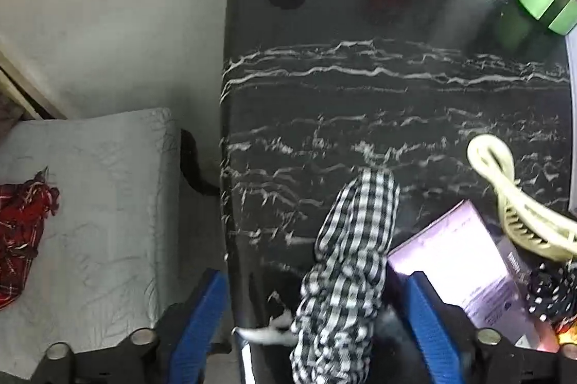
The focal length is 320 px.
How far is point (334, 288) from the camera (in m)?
0.108
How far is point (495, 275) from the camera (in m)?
0.124
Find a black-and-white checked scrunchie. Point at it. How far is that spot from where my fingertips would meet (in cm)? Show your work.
Where the fingertips would meet: at (311, 272), depth ≈ 13.1 cm
Black-and-white checked scrunchie: at (340, 305), depth ≈ 10.5 cm
Forward = object depth - fingertip depth = 10.5 - 13.1 = -2.6 cm
Right of the fingertips ≈ 1.0 cm
Down from the fingertips ≈ 0.5 cm
Distance = sqrt(forward^2 + right^2 + down^2) = sqrt((-2.6)^2 + 1.0^2 + 0.5^2) = 2.8 cm
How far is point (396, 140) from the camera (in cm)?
15.8
